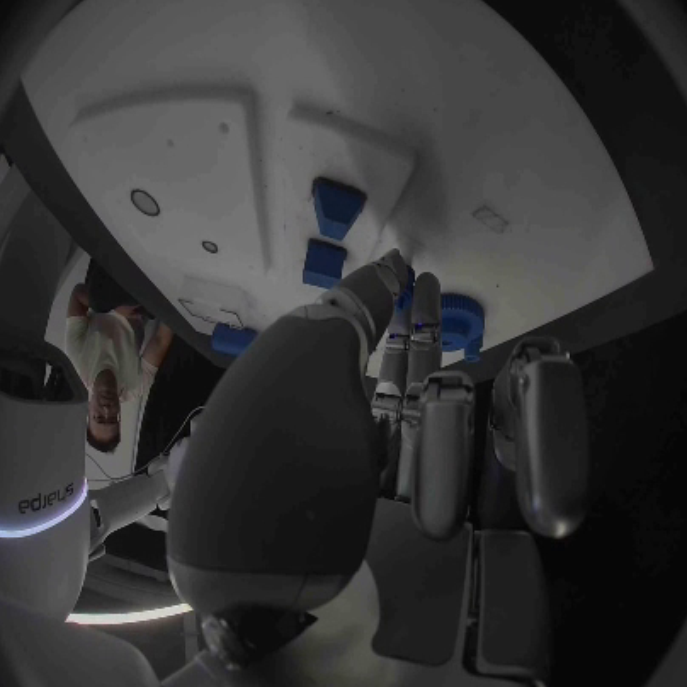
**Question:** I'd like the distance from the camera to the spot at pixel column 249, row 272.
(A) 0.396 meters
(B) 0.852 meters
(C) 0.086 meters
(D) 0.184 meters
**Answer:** (D) 0.184 meters

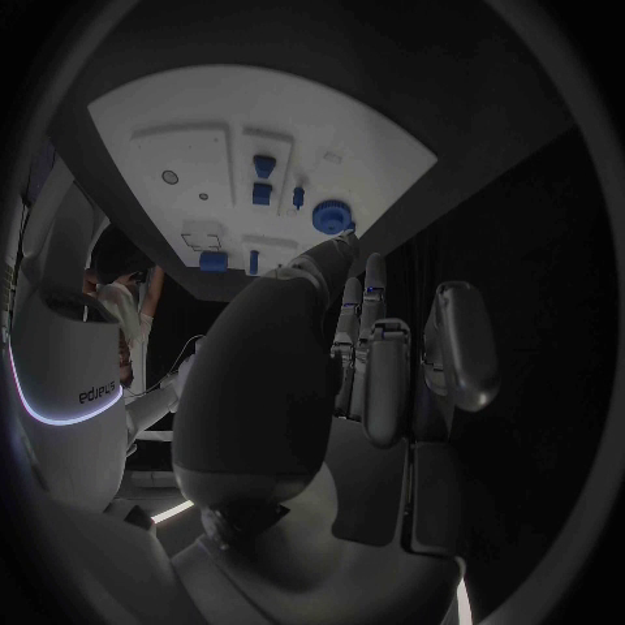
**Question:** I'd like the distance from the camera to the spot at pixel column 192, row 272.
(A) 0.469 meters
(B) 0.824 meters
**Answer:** (A) 0.469 meters

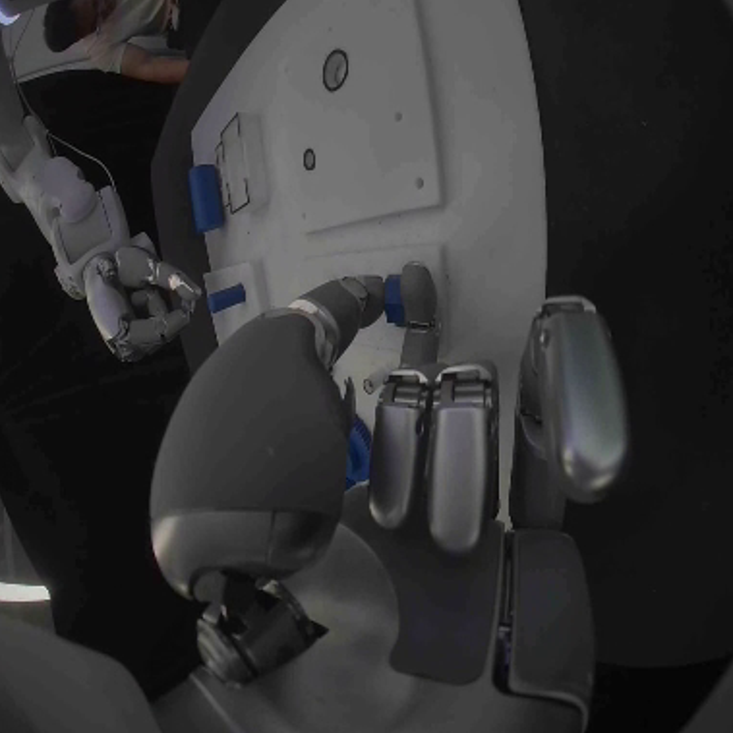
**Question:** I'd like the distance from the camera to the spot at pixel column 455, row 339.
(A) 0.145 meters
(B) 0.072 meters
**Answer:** (A) 0.145 meters

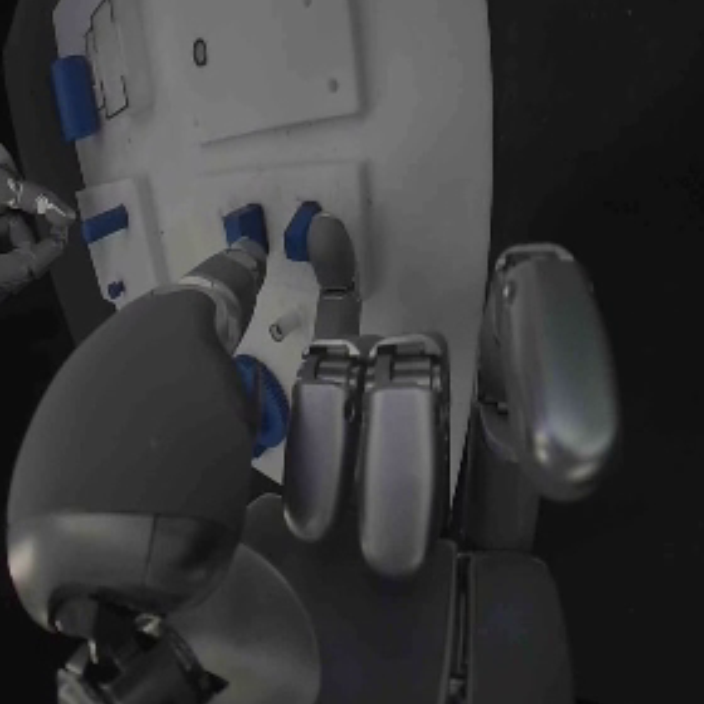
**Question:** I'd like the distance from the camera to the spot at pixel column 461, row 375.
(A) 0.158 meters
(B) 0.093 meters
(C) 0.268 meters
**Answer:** (A) 0.158 meters

